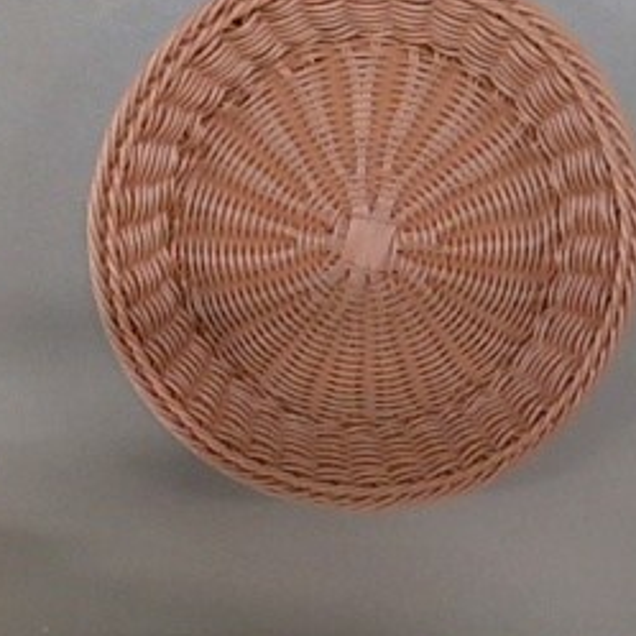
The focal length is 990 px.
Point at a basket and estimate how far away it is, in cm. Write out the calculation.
Pixel: (371, 208)
Edge pixels: (169, 427), (562, 33)
Size in pixels = sqrt((562 - 169)**2 + (427 - 33)**2) = 556 px
True size ~ 28.9 cm
Distance from the camera = focal length * true size / size in pixels = 990 * 28.9 / 556 = 51.5 cm
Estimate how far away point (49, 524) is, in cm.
62.3
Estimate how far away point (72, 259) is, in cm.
57.8
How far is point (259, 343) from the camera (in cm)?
57.5
